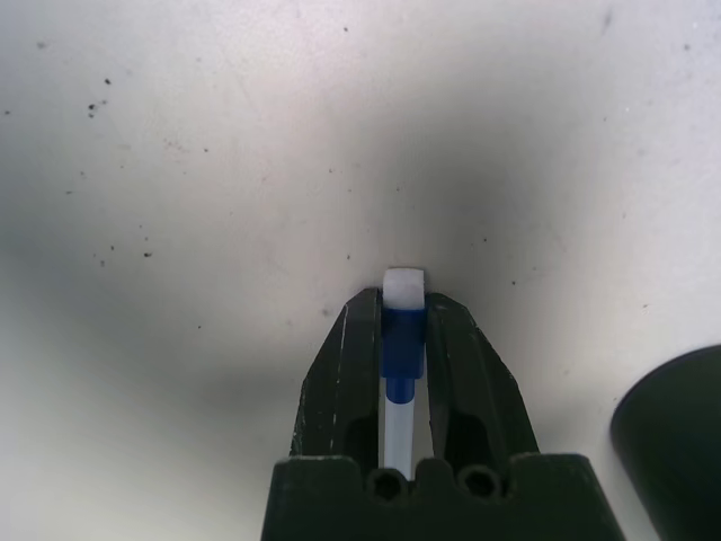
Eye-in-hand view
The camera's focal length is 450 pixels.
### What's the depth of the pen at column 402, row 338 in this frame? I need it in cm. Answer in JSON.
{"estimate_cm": 11.2}

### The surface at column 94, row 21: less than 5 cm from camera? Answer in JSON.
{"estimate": false}

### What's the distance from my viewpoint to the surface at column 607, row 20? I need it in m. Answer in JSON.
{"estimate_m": 0.088}

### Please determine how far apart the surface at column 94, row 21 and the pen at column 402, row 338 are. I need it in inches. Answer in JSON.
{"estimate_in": 3.8}

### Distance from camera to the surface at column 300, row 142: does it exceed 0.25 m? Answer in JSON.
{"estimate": false}

